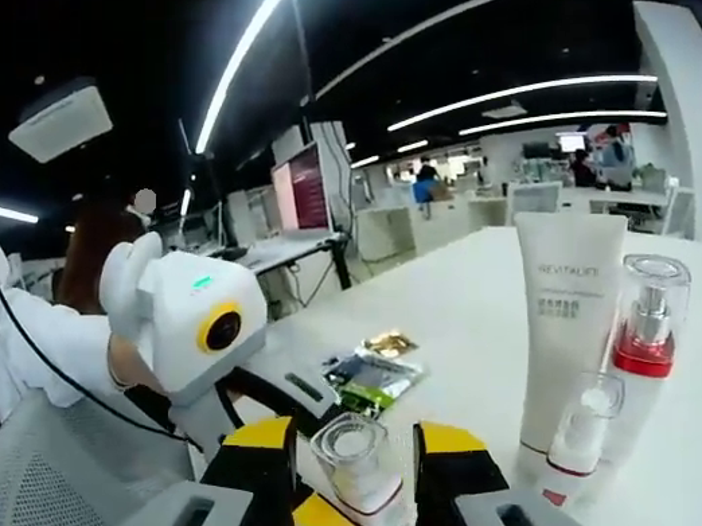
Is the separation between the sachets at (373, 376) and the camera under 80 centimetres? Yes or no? Yes
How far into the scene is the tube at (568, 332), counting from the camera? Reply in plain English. Its depth is about 11.2 centimetres.
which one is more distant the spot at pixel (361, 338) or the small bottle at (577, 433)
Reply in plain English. The spot at pixel (361, 338) is the more distant one.
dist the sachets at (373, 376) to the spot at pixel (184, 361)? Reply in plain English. Just about 26.2 centimetres.
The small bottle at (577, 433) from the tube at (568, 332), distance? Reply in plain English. About 5.4 centimetres.
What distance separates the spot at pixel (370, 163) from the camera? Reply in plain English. 531.9 centimetres.
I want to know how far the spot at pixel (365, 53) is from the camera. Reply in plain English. 269.1 centimetres.
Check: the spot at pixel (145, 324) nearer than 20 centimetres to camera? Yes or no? Yes
